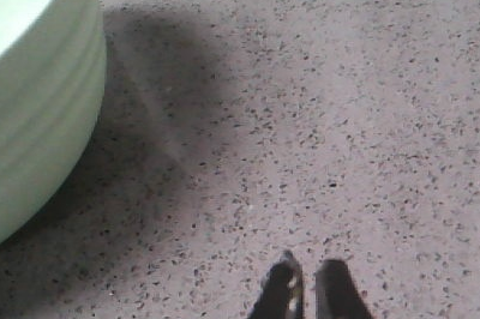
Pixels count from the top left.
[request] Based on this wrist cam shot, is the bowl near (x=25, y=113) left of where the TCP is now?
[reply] yes
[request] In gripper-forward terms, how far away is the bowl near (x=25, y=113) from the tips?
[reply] 7.6 centimetres
